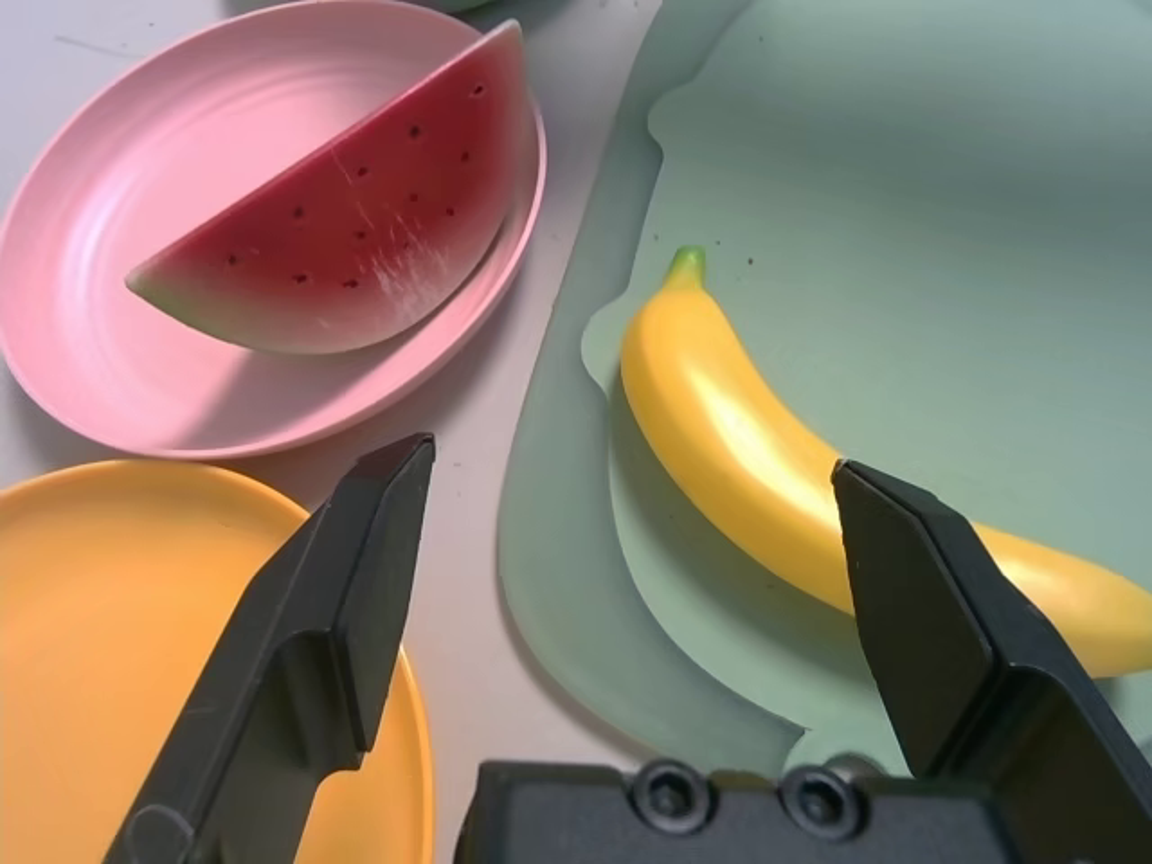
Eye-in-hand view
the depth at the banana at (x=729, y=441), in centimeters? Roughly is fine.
18 centimeters
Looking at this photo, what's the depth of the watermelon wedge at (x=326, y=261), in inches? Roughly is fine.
8 inches
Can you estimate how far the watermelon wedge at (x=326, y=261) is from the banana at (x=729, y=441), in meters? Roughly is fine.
0.12 meters
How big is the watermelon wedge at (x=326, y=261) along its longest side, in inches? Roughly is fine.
5 inches
